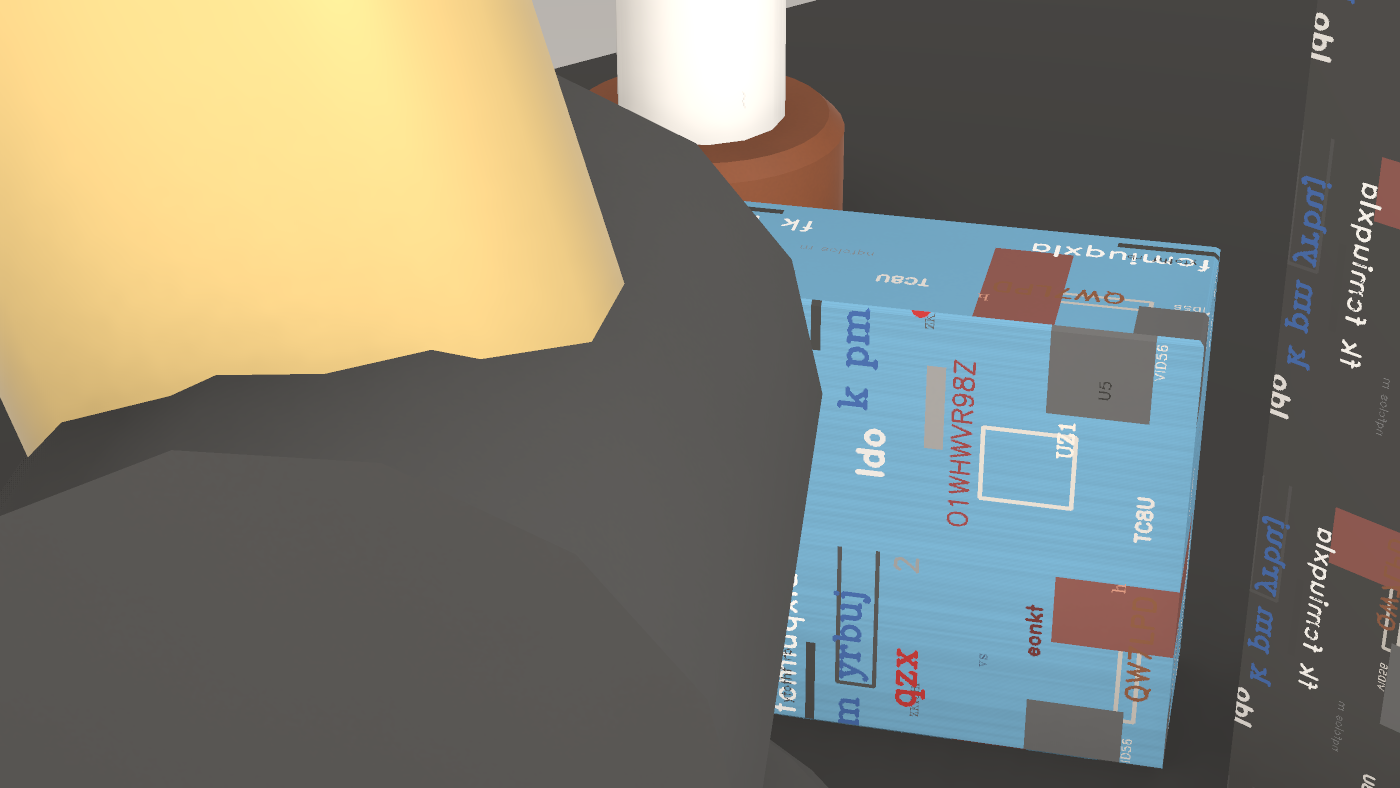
Give me the range from the camera to the spot at pixel <793, 521>.
366 mm
Roughly how much farther back than the spot at pixel <328, 297> is the spot at pixel <781, 330>?
78 mm
I need to know: is the spot at pixel <837, 177> nearer the camera than the spot at pixel <460, 665> is? Return a boolean.
false
What's the depth to the spot at pixel <324, 553>?
292 mm
Looking at this photo, what's the depth of the spot at pixel <110, 282>?
298 mm
